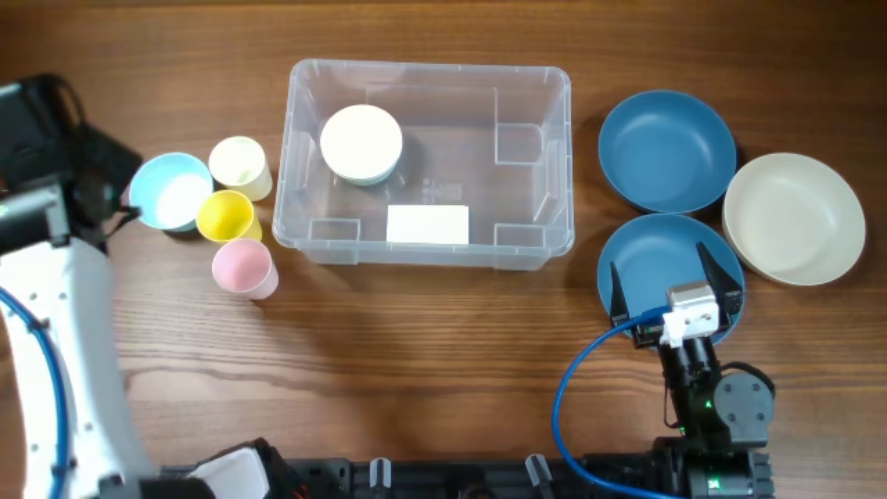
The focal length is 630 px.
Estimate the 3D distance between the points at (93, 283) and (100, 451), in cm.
12.5
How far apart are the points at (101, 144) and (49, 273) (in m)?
0.23
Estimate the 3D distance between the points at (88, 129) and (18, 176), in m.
0.13
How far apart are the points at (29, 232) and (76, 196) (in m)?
0.04
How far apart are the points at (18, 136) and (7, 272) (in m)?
0.12
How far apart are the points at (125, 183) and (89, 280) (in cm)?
20.8
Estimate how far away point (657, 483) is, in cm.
71.1
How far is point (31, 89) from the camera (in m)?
0.49
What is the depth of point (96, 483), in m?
0.39
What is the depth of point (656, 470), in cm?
70.3
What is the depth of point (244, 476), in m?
0.64
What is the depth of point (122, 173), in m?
0.62
